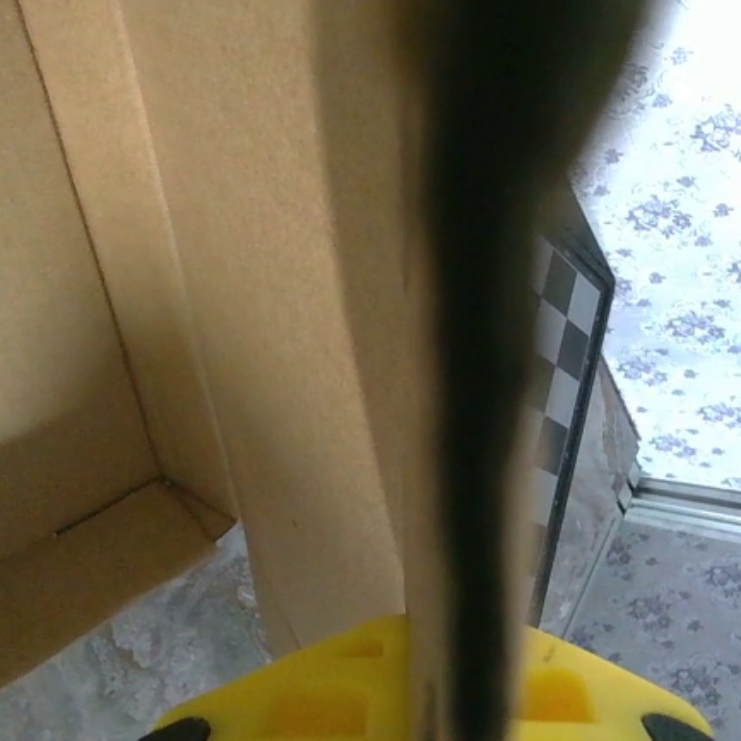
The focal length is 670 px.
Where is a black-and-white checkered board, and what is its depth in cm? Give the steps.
Location: (567, 296)
Edge pixels: (552, 508), (568, 260)
Size in pixels = sqrt((568 - 552)^2 + (508 - 260)^2) = 249 px
Physical size ≈ 19.4 cm
Distance from the camera = focal length * physical size / size in pixels = 670 * 19.4 / 249 = 52.2 cm
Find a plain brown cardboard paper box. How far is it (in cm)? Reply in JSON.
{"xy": [136, 300], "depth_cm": 24.0}
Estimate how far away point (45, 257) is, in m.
0.233
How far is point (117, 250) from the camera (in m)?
0.231
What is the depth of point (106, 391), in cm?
27.1
